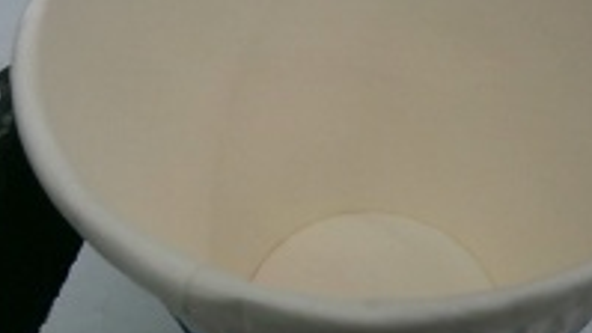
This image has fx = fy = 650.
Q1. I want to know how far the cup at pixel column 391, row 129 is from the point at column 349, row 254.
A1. 0.030 m

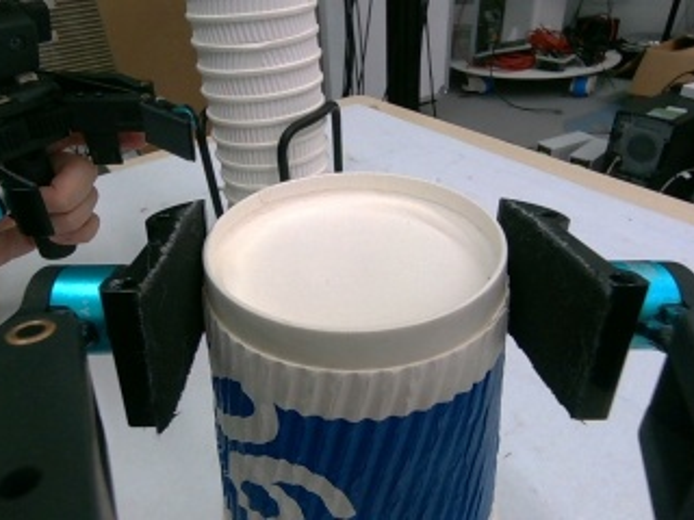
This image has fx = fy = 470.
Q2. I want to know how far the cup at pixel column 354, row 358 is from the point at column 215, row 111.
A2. 0.256 m

